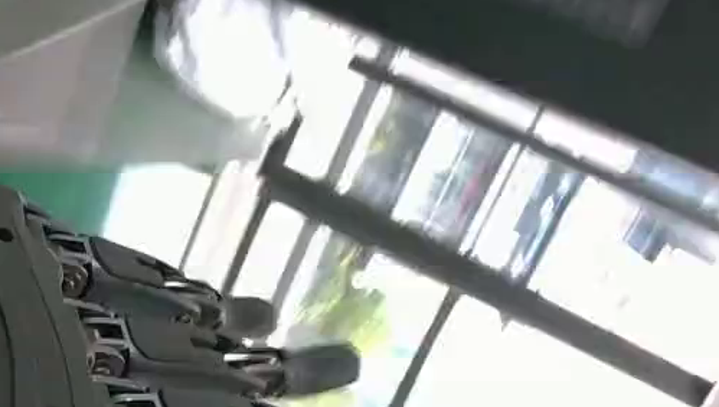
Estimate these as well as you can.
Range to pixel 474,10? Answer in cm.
It's about 33.0 centimeters away.
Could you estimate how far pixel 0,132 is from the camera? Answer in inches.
Estimated at 13.4 inches.
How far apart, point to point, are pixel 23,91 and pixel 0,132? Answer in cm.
roughly 2.6 centimeters
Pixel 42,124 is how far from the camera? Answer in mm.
About 370 millimeters.
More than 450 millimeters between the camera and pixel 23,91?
No.
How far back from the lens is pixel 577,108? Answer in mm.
Its depth is about 324 millimeters.
